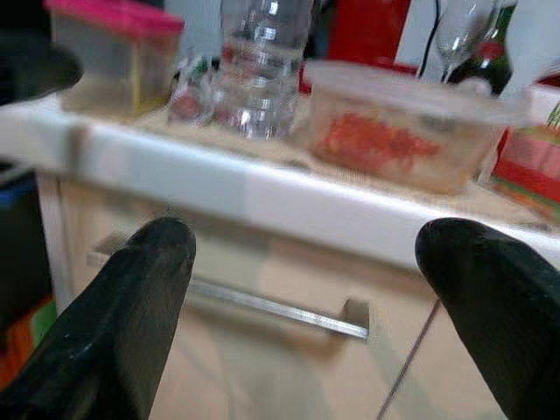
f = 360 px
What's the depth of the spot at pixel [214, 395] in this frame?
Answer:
11.5 in
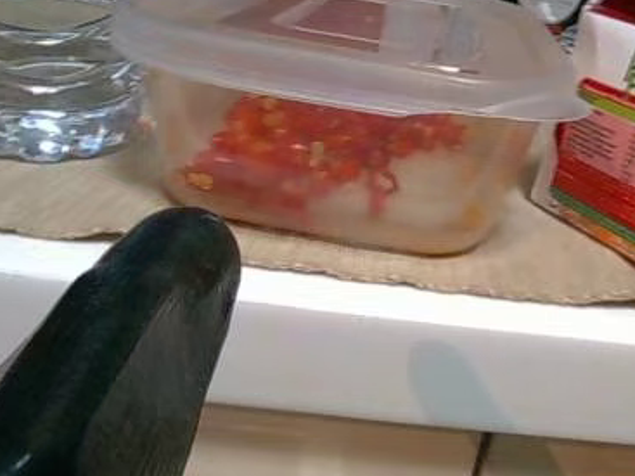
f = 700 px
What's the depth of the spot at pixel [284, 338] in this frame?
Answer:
7.2 in
